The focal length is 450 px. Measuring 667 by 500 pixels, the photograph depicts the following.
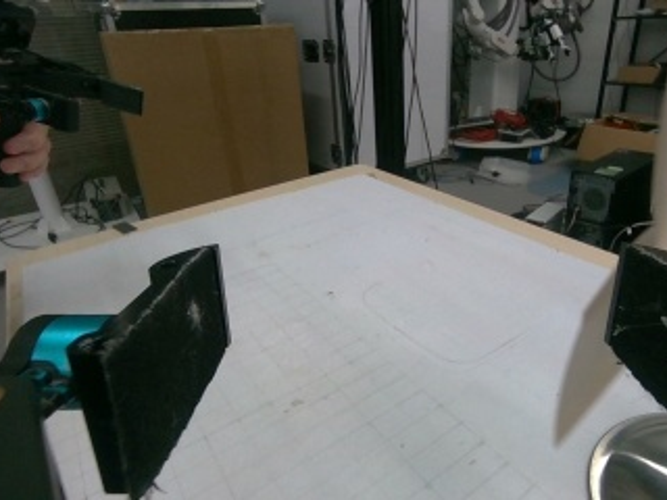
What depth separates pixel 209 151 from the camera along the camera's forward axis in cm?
202.0

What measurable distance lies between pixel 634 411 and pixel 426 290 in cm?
20.6

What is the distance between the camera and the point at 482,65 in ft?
10.771

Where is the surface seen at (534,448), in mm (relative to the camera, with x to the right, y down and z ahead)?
(126, 124, 273)

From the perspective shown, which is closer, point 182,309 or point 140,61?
point 182,309

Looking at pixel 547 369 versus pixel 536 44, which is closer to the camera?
pixel 547 369

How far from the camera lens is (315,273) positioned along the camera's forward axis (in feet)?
1.643

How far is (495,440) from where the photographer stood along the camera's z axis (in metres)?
0.282

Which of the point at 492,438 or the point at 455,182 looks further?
the point at 455,182

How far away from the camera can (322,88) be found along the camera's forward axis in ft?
8.319

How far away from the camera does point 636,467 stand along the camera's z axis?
249mm

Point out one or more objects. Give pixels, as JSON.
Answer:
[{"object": "spatula", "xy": [584, 365]}]

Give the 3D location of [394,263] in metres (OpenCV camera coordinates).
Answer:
(0.070, 0.015, 0.506)

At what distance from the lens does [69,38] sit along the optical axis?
6.858 ft

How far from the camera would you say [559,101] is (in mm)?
3414

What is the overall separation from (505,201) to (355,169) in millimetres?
1905

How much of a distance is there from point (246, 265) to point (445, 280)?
226 millimetres

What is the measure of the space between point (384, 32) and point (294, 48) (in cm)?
82.4
